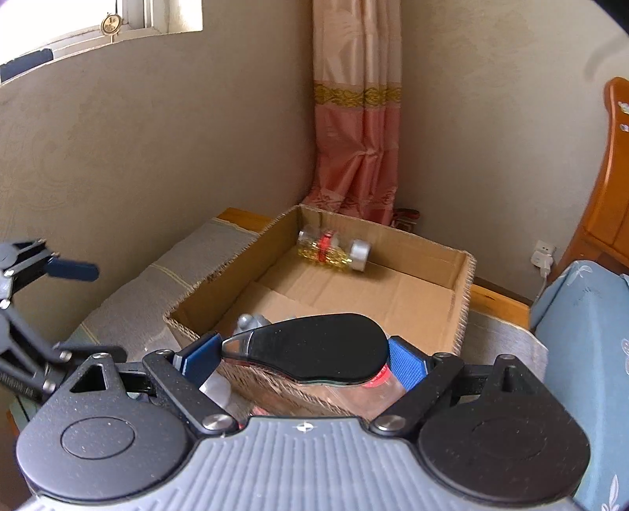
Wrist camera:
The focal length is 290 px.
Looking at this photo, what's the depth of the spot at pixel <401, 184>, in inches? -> 41 in
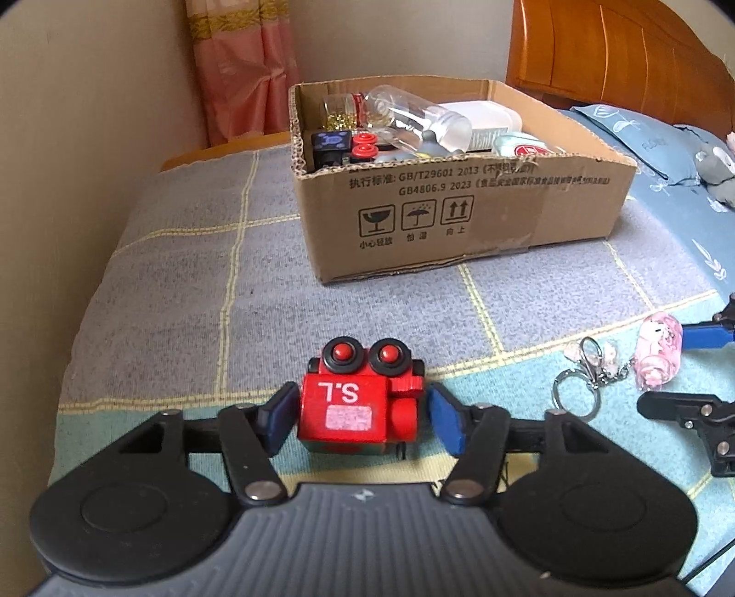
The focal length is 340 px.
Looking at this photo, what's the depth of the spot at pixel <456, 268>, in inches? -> 9 in
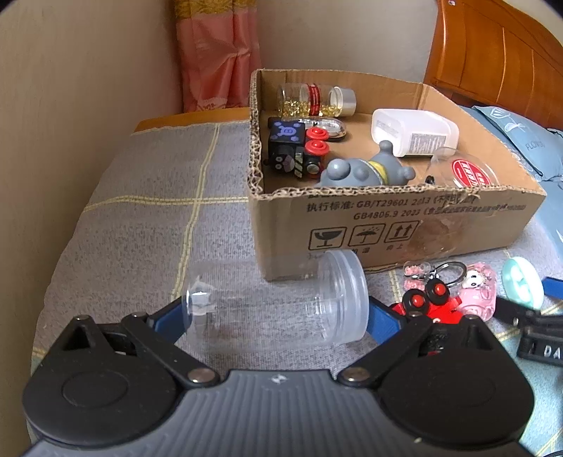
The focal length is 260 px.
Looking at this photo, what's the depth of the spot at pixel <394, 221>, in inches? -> 5 in
